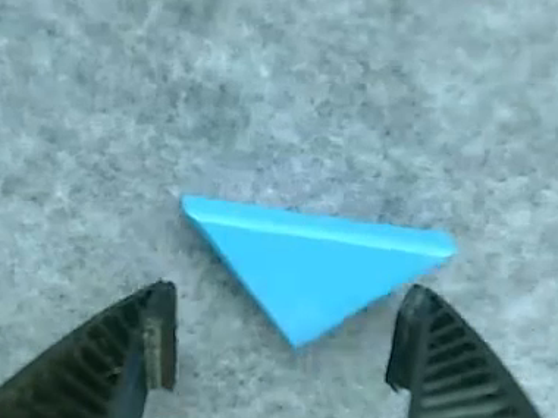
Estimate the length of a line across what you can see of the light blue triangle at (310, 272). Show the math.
True size ~ 2.4 cm
Opposite edges: (300, 346), (319, 216)
Size in pixels = sqrt((319 - 300)**2 + (346 - 216)**2) = 131 px
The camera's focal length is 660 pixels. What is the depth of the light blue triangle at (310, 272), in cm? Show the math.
Depth = focal length * true size / size in pixels = 660 * 2.4 / 131 = 12.1 cm
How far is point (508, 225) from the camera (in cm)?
12.0
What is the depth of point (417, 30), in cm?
10.9
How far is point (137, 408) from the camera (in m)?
0.10
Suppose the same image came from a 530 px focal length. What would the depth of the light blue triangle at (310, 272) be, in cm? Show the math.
Depth = focal length * true size / size in pixels = 530 * 2.4 / 131 = 9.7 cm
